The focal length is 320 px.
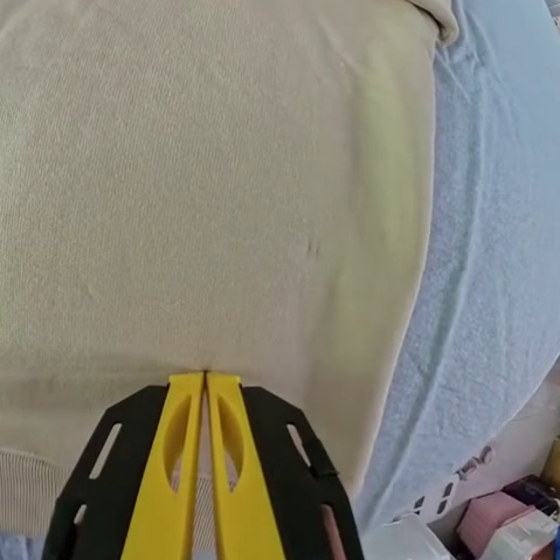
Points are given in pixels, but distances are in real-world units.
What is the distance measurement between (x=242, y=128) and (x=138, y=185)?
6.1cm

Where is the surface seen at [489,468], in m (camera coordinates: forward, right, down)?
(1.533, 1.311, 0.958)

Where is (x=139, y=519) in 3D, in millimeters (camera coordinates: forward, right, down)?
(51, -29, 50)

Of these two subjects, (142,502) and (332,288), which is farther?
(332,288)

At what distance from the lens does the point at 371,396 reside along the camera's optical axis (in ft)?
0.610

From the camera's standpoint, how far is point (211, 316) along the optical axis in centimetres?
15.9

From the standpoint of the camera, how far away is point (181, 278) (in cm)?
15.5

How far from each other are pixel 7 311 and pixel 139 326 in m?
0.069

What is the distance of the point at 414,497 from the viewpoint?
0.749 feet

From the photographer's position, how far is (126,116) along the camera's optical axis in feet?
0.480

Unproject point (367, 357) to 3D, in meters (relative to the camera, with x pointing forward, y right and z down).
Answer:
(0.187, 0.052, 0.042)

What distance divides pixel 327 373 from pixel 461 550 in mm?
2352

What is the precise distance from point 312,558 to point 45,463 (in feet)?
0.521

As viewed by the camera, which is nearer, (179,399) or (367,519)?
(179,399)

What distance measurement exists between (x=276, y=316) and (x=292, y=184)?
0.070 m

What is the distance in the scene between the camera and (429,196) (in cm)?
20.2

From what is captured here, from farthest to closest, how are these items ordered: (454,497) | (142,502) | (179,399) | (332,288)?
(454,497), (332,288), (179,399), (142,502)

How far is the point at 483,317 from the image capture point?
244mm

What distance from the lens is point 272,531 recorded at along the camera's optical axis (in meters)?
0.055

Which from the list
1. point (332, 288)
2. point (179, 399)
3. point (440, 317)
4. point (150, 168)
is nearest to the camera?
point (179, 399)

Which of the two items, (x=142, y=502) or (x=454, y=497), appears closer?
(x=142, y=502)

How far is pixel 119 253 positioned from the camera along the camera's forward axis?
144mm

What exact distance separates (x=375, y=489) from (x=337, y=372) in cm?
11.3
